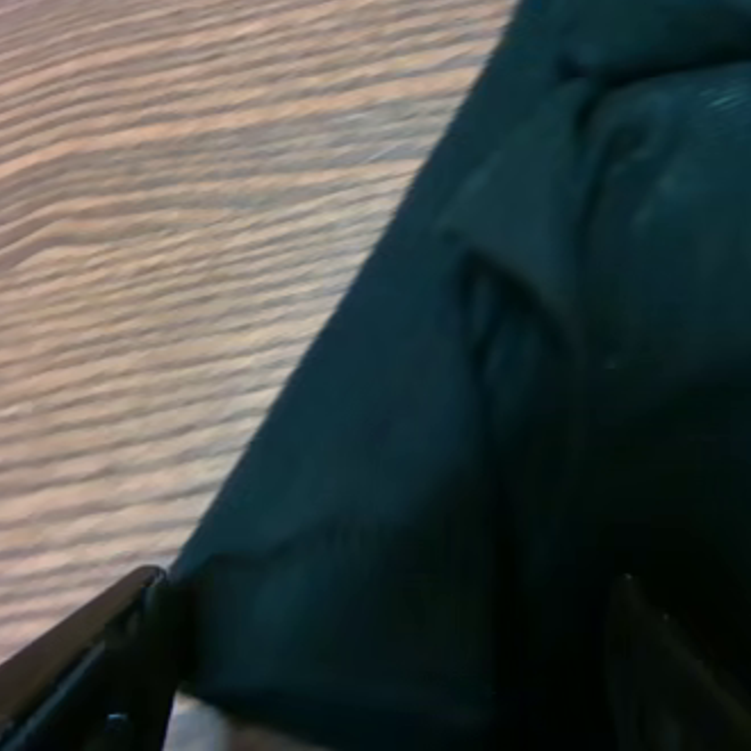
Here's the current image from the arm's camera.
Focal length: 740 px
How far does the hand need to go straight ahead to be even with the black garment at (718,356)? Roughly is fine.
approximately 1 centimetre

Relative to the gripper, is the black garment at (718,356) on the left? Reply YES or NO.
NO

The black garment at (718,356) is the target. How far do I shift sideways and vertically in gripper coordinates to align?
4.1 cm to the right / 3.1 cm up

